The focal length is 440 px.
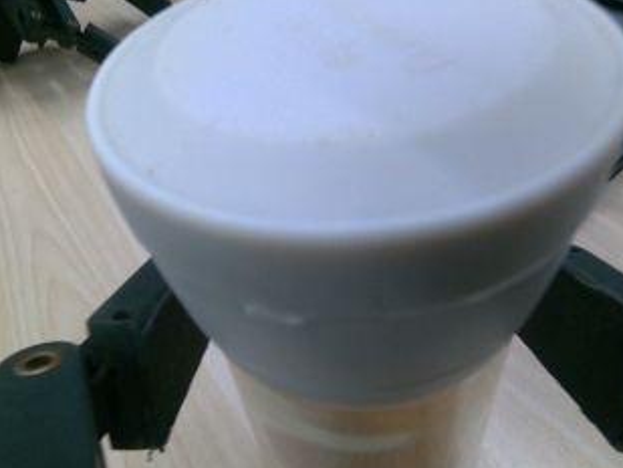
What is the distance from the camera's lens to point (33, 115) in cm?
32.2

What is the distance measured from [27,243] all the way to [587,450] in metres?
0.27

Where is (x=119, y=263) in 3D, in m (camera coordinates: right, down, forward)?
(-0.094, 0.014, 0.217)

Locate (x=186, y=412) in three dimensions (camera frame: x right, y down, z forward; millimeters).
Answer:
(-47, 67, 166)

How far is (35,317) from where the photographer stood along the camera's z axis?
0.657ft

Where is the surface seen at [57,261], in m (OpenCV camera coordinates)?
(-0.127, 0.014, 0.222)

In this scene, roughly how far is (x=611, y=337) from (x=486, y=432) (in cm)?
10.1

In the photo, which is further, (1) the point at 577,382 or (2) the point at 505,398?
(2) the point at 505,398

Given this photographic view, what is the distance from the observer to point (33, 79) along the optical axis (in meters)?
0.36

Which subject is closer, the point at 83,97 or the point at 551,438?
the point at 551,438

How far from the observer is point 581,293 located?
0.237ft

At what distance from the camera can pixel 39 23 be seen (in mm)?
301

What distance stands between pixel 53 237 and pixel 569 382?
0.793 ft

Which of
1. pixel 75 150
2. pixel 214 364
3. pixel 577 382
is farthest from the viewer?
pixel 75 150

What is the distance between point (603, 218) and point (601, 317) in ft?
0.56

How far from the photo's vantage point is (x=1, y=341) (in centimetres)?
19.4

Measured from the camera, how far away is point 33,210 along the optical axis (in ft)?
0.82

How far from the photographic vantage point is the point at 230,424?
16.2 centimetres

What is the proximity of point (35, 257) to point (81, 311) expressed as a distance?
50 millimetres

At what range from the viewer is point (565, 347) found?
0.08m

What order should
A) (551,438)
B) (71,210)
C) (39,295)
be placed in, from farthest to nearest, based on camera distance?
(71,210), (39,295), (551,438)

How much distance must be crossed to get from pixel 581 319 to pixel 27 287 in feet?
0.75

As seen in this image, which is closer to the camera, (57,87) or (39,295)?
(39,295)
